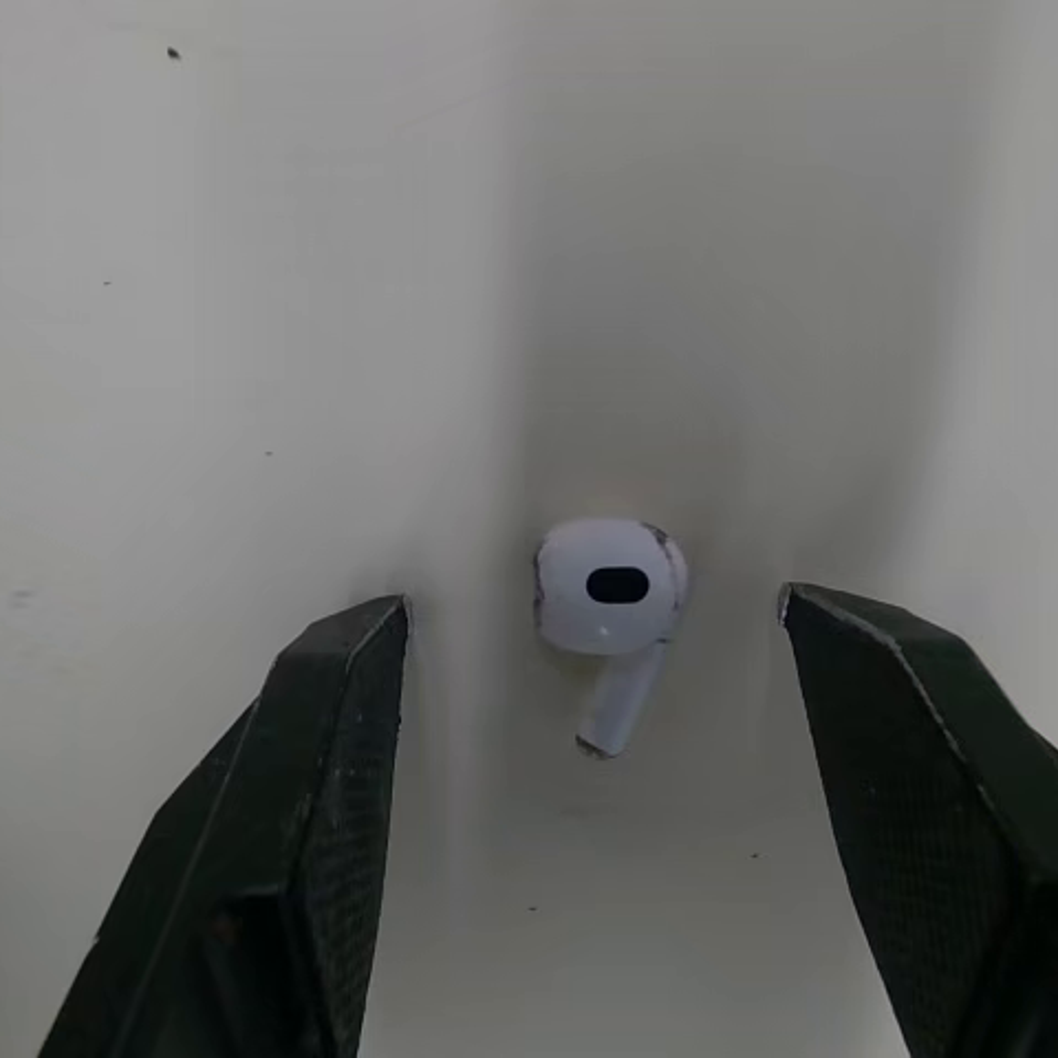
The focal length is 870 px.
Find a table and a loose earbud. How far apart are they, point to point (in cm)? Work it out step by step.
Table: at (153, 265), depth ~ 9.0 cm
Loose earbud: at (607, 591), depth ~ 9.8 cm
Offset across the image ~ 5.9 cm
Depth offset = 9.8 - 9.0 = 0.8 cm
Total distance = sqrt(offset across the image**2 + depth offset**2) = sqrt(5.9**2 + 0.8**2) = 6.0 cm
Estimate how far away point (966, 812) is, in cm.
6.4
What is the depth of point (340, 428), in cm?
9.7
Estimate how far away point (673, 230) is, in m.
0.09
